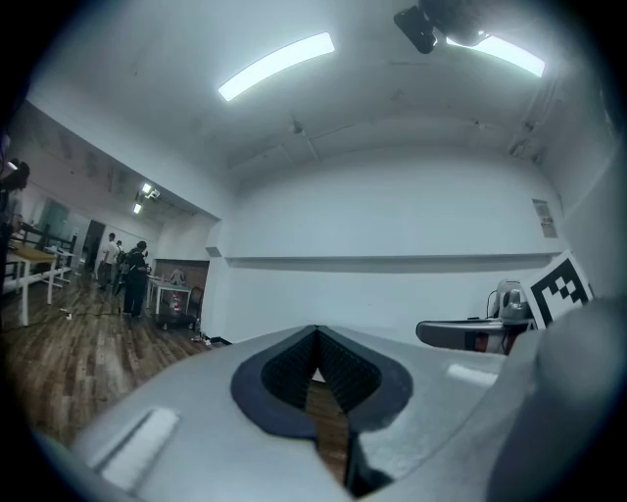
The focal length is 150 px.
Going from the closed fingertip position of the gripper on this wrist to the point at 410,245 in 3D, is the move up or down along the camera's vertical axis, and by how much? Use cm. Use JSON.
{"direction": "up", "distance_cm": 11.3}

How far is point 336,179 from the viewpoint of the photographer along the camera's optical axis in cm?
178.2

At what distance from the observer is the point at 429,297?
1194 millimetres

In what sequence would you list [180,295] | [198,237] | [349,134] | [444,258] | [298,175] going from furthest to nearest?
1. [198,237]
2. [180,295]
3. [298,175]
4. [349,134]
5. [444,258]

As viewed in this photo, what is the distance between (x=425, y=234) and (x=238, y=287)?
251.5 cm

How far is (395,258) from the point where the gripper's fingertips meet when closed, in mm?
1486

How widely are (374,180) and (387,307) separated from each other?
4.626 feet

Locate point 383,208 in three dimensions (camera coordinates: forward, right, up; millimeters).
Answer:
(1457, 728, 464)

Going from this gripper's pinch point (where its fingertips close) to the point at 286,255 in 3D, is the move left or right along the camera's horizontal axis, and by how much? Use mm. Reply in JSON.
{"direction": "left", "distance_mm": 347}

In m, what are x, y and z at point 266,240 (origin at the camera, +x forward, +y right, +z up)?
(1.928, -0.644, 0.151)

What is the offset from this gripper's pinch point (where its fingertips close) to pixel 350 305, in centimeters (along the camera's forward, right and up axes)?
(135.6, 35.8, -50.4)

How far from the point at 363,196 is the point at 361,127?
2.991 ft

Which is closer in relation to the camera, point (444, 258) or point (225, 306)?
point (444, 258)

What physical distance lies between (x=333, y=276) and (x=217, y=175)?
2466 millimetres

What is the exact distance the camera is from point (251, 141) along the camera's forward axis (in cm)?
192.7

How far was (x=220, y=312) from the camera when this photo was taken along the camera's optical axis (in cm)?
205.1

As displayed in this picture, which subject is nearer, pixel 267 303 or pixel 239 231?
pixel 267 303

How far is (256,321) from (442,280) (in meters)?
2.250

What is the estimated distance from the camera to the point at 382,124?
1.364 m

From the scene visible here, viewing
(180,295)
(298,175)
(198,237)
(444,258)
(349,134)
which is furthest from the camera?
(198,237)

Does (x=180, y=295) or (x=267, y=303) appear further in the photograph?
(x=180, y=295)

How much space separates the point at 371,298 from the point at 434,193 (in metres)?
1.314

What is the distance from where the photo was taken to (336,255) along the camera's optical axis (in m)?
1.515

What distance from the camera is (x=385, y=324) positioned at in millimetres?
1284

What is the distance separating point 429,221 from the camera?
4.073 feet

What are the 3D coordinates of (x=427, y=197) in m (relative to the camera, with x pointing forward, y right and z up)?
(1.297, 1.194, 0.578)

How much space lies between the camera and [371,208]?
1508mm
